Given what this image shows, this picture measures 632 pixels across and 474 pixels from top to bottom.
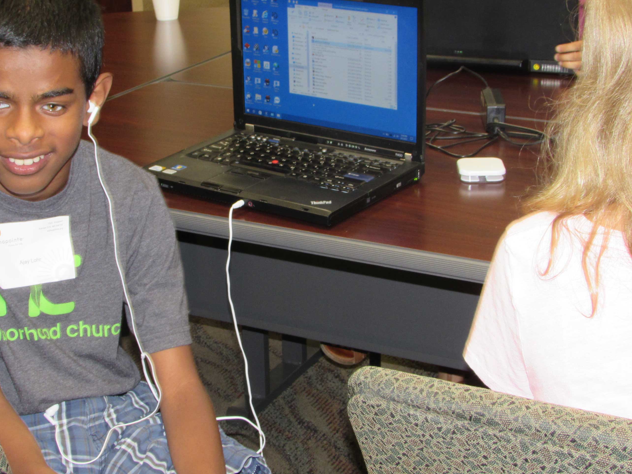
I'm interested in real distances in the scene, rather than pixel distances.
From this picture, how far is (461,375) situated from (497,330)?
0.87 metres

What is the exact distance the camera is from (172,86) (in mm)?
1901

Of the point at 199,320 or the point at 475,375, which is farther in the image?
the point at 199,320

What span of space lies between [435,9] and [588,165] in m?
1.05

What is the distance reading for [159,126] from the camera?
1647 mm

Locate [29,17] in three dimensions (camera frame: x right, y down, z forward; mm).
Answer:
(-358, -274, 1120)

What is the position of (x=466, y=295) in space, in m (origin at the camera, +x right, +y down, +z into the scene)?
(0.22, 0.08, 1.37)

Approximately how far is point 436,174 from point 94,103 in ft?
1.76

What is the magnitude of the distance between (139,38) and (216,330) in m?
0.80

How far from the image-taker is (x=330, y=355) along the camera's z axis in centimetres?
225

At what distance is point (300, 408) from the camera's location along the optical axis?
213cm

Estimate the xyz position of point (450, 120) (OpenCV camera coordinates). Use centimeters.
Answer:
(24, -21, 168)

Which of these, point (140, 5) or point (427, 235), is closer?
point (427, 235)

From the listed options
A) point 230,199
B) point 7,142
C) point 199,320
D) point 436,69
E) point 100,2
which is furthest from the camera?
point 100,2

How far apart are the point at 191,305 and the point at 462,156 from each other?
1.68 feet

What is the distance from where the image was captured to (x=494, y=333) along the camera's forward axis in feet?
3.07

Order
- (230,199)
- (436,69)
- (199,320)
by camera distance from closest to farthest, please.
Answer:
(230,199) < (436,69) < (199,320)

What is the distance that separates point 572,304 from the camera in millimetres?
826

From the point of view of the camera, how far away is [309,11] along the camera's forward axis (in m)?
1.38

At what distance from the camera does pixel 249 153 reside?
4.69 ft

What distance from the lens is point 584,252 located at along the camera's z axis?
82 cm

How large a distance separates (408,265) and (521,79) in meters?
0.91
